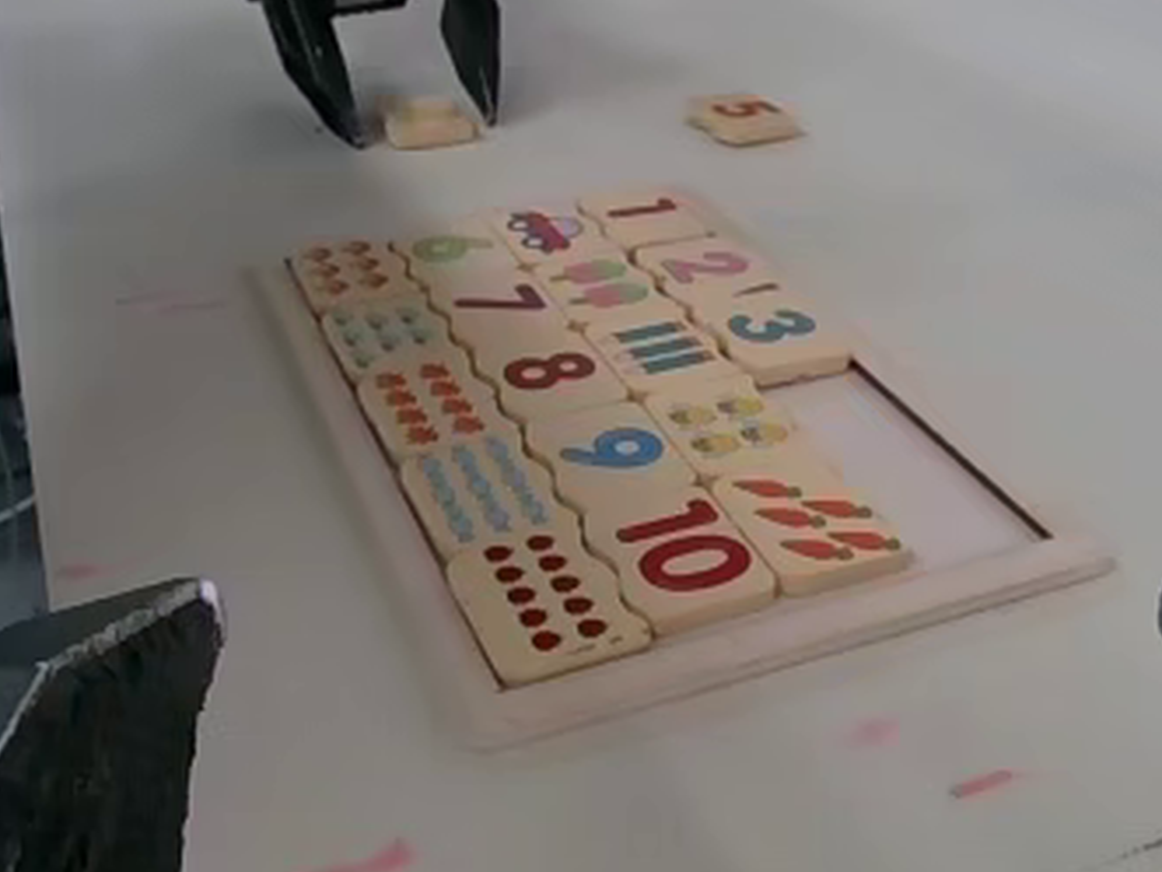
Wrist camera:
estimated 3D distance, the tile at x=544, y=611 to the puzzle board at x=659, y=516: 3.6 centimeters
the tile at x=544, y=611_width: 2.7 centimeters
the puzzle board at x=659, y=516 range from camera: 27.0 centimeters
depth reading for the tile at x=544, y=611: 24.9 centimeters
